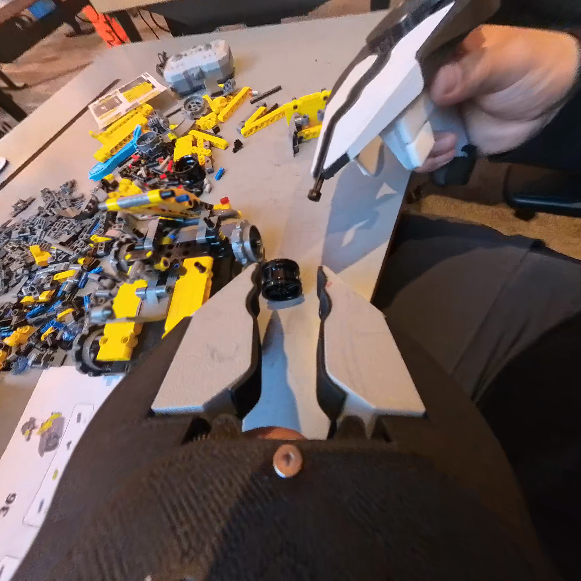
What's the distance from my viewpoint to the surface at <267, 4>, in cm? 44.5 cm or so.
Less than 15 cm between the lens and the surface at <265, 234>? No.
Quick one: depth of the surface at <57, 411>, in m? It's 0.193 m away.
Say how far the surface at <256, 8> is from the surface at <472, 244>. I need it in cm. That's roughly 57.9 cm.
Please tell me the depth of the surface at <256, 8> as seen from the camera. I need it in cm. Maybe 45.8 cm.
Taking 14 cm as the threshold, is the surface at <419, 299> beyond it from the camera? Yes.
